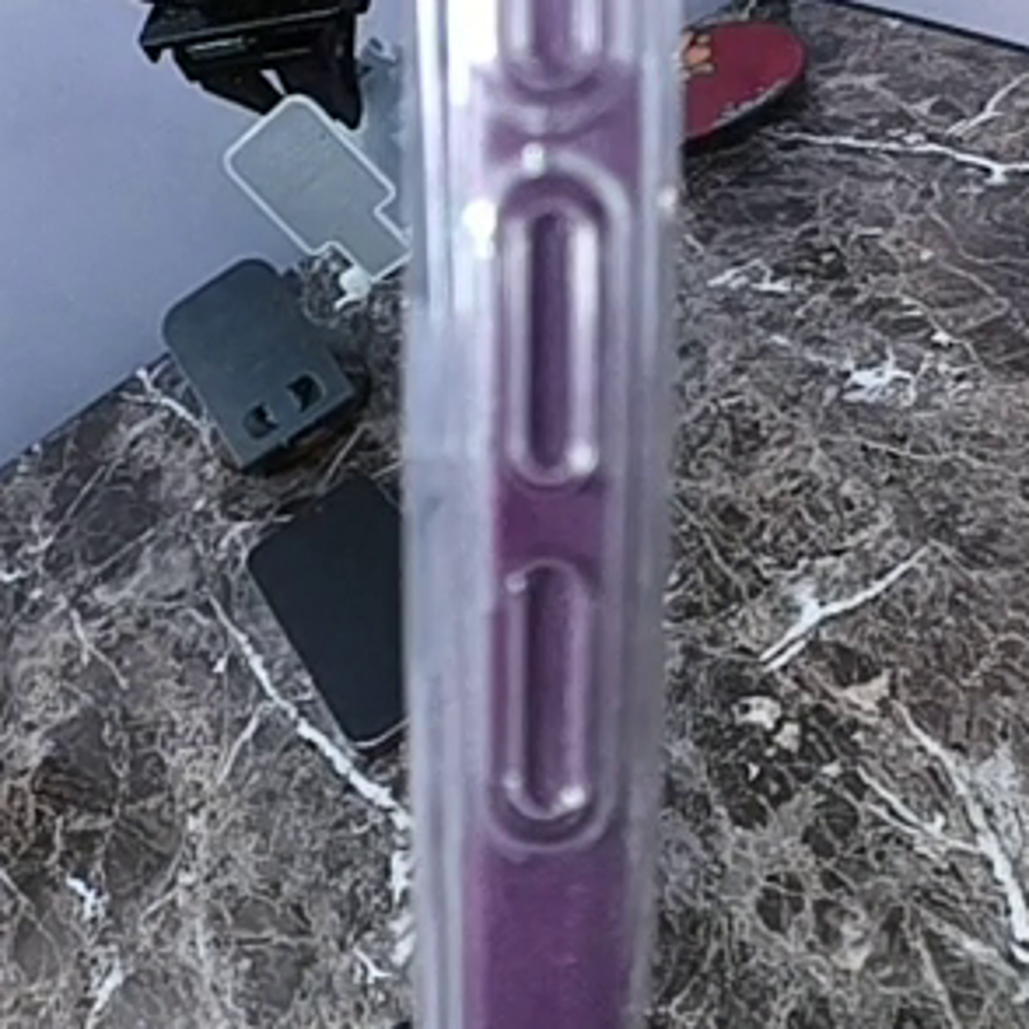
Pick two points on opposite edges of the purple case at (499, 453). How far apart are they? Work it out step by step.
True size ≈ 1.1 cm
Opposite edges: (408, 451), (667, 457)
Size in pixels = sqrt((667 - 408)^2 + (457 - 451)^2) = 259 px
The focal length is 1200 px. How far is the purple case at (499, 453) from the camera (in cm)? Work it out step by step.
Depth = focal length * true size / size in pixels = 1200 * 1.1 / 259 = 5.1 cm
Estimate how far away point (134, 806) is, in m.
0.457
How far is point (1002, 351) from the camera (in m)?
0.452
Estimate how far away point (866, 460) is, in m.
0.439
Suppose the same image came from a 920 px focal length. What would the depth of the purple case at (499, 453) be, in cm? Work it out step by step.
Depth = focal length * true size / size in pixels = 920 * 1.1 / 259 = 3.9 cm
